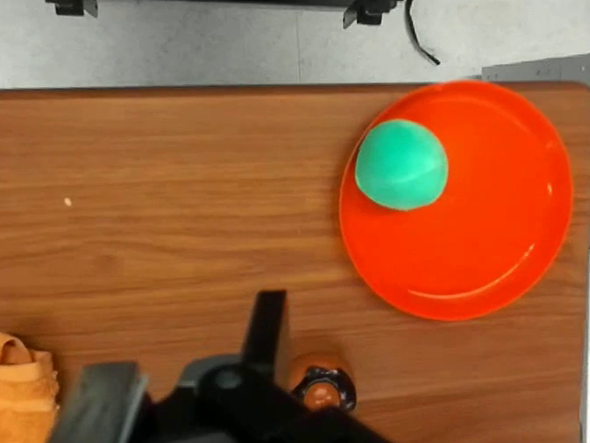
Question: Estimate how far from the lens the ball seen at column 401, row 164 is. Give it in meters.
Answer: 0.441 meters

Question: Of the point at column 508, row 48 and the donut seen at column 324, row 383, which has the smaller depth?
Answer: the donut seen at column 324, row 383

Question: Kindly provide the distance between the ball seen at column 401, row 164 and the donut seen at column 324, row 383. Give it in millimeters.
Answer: 185 millimeters

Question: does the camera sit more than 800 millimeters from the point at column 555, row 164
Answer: no

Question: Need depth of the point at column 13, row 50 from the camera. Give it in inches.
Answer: 45.9 inches

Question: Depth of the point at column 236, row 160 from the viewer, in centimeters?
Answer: 49.0 centimeters

